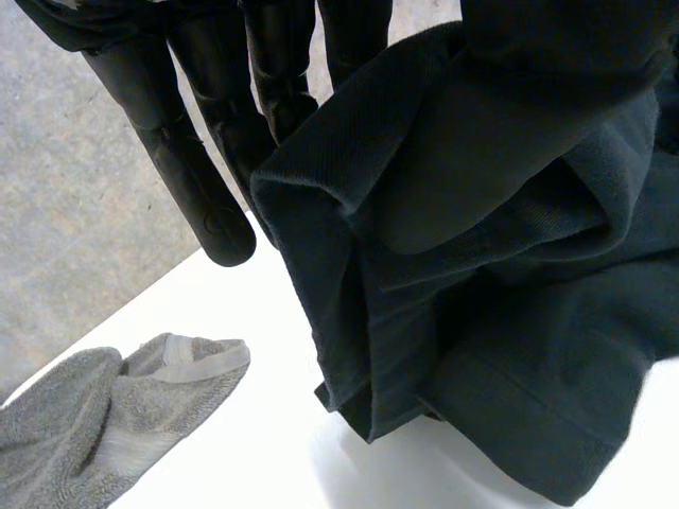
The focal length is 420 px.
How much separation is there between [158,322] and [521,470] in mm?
479

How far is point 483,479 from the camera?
0.21m

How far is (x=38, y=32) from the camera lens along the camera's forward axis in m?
0.51

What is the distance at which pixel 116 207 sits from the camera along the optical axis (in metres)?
0.61

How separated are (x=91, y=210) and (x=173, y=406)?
381 mm

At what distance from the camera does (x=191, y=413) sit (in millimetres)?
341

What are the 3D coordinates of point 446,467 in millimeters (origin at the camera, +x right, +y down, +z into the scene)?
(56, 112, 221)

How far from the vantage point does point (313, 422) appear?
28.7 cm

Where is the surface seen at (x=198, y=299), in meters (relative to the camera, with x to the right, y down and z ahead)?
(-0.182, 0.053, 0.533)

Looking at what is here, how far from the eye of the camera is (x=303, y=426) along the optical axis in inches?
11.30

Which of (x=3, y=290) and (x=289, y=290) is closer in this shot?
(x=289, y=290)

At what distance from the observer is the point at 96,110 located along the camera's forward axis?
22.03 inches

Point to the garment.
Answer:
[530, 371]

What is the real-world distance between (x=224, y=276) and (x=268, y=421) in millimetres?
282

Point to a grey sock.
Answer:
[117, 414]

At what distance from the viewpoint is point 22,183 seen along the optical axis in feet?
1.80

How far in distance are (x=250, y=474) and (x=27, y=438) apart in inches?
10.06

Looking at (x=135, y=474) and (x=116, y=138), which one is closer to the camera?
(x=135, y=474)

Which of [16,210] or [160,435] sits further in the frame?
[16,210]
